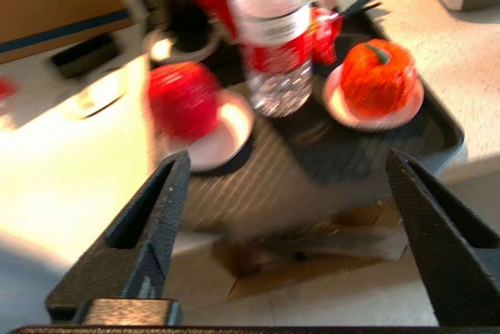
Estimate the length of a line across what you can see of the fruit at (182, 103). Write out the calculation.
Physical size ≈ 7.8 cm
Opposite edges: (180, 138), (186, 61)
Size in pixels = sqrt((186 - 180)^2 + (138 - 61)^2) = 77 px
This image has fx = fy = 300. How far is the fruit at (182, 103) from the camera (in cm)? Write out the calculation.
Depth = focal length * physical size / size in pixels = 300 * 7.8 / 77 = 30.4 cm
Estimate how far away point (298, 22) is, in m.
0.260
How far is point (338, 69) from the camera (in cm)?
35.0
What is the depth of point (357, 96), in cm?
31.0
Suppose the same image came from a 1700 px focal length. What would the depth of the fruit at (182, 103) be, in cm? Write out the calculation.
Depth = focal length * physical size / size in pixels = 1700 * 7.8 / 77 = 172.2 cm
